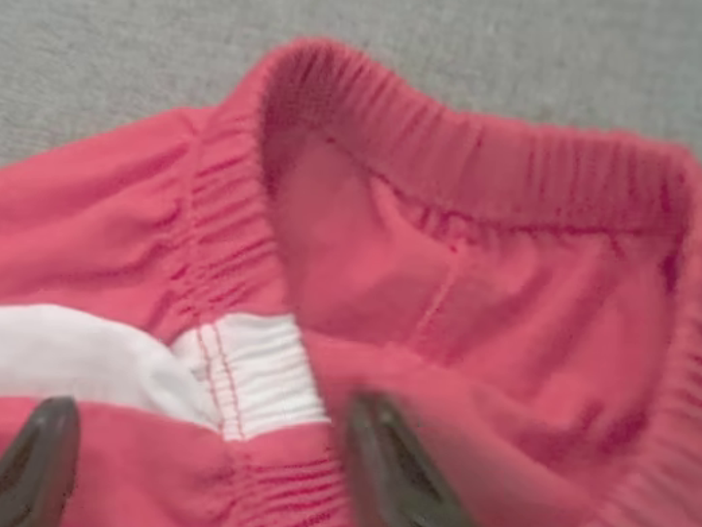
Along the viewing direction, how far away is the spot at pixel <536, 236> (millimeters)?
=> around 129 mm
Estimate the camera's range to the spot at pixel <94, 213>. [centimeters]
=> around 12.3 cm
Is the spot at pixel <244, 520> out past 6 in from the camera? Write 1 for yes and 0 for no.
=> 0
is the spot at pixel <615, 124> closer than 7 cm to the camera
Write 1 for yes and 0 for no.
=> 0
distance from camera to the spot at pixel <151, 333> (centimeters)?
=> around 11.1 cm
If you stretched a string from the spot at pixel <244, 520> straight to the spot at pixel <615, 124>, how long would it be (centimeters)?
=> around 10.5 cm
